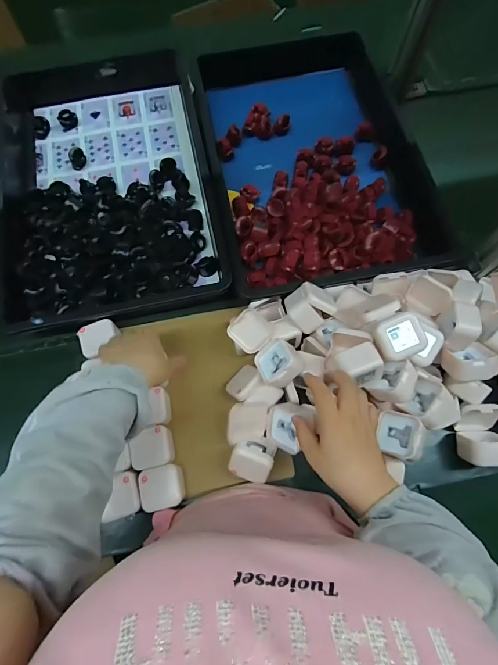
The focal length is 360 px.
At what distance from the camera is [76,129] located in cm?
72.9

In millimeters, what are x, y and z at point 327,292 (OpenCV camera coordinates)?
(121, -61, 549)

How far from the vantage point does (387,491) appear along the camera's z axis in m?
0.345

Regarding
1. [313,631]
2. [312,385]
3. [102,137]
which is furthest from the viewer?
[102,137]

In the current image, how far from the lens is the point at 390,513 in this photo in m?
0.324

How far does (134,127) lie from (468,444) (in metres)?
0.831

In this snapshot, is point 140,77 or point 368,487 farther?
point 140,77

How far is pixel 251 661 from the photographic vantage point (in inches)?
6.45

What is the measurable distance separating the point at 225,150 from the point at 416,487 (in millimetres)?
678

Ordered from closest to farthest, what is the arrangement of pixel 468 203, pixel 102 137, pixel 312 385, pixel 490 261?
pixel 312 385
pixel 490 261
pixel 468 203
pixel 102 137

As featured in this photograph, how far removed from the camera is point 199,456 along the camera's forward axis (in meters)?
0.570

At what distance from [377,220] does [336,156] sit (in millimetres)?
165

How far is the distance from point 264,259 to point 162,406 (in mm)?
296

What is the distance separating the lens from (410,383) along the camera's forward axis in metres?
0.454

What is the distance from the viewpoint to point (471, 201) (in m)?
0.615

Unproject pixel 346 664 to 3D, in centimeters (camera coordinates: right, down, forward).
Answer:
(4.6, 15.7, 16.9)

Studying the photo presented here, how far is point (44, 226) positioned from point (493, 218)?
752 mm

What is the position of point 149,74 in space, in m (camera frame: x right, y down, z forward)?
(-0.202, -0.524, 0.722)

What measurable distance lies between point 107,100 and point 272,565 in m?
0.888

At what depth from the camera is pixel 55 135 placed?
0.728m

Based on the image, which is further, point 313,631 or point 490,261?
point 490,261

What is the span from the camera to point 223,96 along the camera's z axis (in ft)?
2.483
